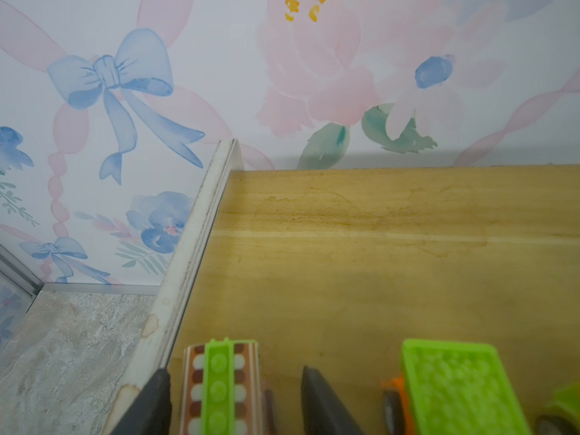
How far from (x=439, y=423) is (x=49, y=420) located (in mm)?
557

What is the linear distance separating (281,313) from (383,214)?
0.079 metres

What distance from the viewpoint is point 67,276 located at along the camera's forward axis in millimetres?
534

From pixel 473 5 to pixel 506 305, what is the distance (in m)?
0.237

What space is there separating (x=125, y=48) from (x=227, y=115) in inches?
4.64

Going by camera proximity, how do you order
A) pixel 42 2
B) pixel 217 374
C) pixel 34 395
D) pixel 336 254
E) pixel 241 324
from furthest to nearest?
pixel 34 395
pixel 42 2
pixel 336 254
pixel 241 324
pixel 217 374

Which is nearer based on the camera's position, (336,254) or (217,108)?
(336,254)

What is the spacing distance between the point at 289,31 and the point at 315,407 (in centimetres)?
27.6

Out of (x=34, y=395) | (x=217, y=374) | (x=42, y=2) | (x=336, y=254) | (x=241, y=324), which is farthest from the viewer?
(x=34, y=395)

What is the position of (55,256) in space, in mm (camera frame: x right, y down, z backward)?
(-467, 72, -488)

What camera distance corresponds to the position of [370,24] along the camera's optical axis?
10.40 inches

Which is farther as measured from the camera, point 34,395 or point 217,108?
point 34,395

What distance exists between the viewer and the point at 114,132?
12.61 inches

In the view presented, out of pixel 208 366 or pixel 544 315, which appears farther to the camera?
pixel 544 315

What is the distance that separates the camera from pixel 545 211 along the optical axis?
16.6 cm

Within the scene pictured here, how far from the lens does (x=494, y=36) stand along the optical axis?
0.912 feet

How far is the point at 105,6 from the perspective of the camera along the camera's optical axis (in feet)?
0.776

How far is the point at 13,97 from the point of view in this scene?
283 mm

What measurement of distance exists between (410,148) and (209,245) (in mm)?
274

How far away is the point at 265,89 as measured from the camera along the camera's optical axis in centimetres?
29.6

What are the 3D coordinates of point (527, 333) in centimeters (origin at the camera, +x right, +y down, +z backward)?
(8.7, 4.1, -12.6)

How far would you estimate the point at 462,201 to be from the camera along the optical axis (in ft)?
0.564

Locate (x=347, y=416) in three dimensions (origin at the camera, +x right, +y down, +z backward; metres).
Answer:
(0.013, 0.046, -0.073)
